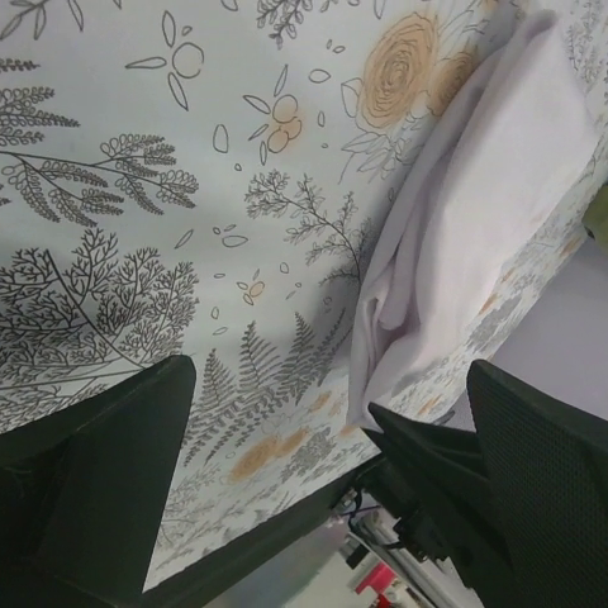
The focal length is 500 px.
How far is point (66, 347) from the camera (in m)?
0.140
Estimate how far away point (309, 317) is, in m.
0.242
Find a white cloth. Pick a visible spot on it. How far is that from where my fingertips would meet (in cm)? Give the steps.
Where the fingertips would meet: pixel (326, 368), depth ≈ 14.9 cm
White cloth: pixel (513, 142), depth ≈ 22.0 cm
Forward = object depth - fingertip depth = 22.0 - 14.9 = 7.1 cm
Right of the fingertips ≈ 8.3 cm
Down from the fingertips ≈ -9.2 cm
Straight-line distance = √(forward² + right² + down²) = √(7.1² + 8.3² + (-9.2)²) = 14.3 cm
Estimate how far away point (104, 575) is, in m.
0.095
